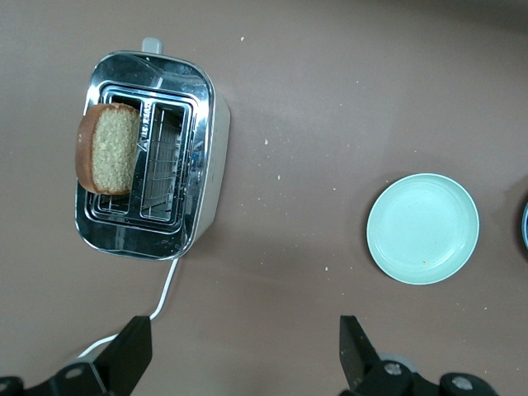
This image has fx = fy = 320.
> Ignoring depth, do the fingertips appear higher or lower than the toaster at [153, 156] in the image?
lower
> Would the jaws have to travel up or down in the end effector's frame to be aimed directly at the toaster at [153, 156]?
up
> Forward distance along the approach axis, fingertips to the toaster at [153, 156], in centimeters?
24.0 centimeters
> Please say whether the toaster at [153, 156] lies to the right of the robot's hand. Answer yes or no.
no
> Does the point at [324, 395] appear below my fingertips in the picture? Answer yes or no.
yes
